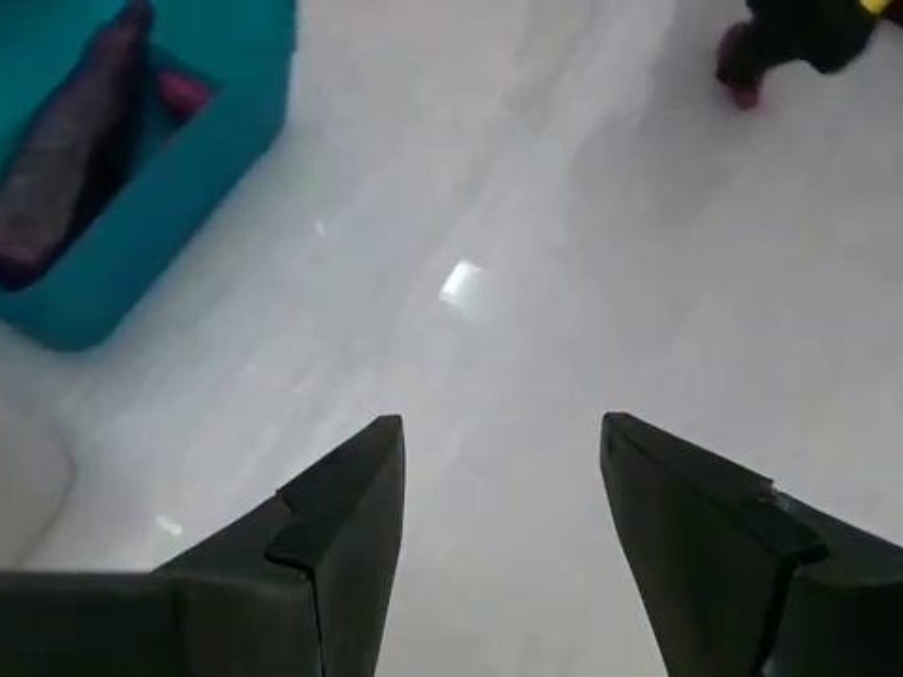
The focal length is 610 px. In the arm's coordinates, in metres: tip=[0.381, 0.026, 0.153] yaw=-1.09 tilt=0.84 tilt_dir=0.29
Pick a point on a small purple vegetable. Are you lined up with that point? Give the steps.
Small purple vegetable: at (185, 94)
Where the gripper would land, going straight down: (393, 561)
Error right in the image ≈ -0.109 m
Error up in the image ≈ 0.199 m
Image right, in the arm's axes = (cos(yaw), sin(yaw)) = (cos(-1.09), sin(-1.09)) = (0.462, -0.887)
Image up, in the arm's axes = (-sin(yaw), cos(yaw)) = (0.887, 0.462)
Move = error right × image right + error up × image up = -0.109 × (0.462, -0.887) + 0.199 × (0.887, 0.462) = (0.126, 0.189) m
New position = tip + move = (0.381, 0.026) + (0.126, 0.189) = (0.507, 0.215) m
Length of the move = √(0.126² + 0.189²) = 0.227 m
Lined up (within 0.02 m)? 0.227 ≥ 0.02, so no
